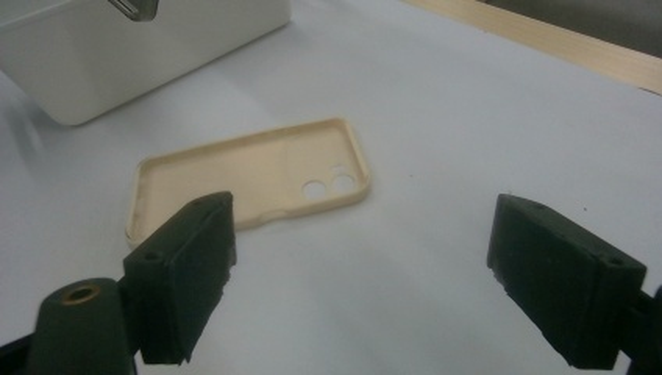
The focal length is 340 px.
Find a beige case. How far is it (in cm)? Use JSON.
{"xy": [291, 169], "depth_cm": 25.4}
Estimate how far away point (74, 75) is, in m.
0.28
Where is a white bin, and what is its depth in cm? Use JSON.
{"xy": [86, 58], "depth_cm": 27.7}
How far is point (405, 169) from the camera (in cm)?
24.6
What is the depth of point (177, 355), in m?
0.07
